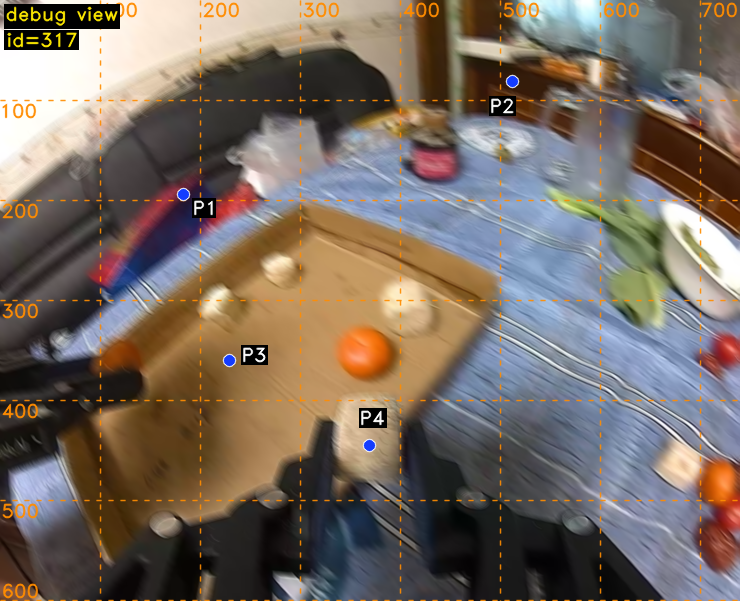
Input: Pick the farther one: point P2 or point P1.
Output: Point P2
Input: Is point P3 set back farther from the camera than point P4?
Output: Yes
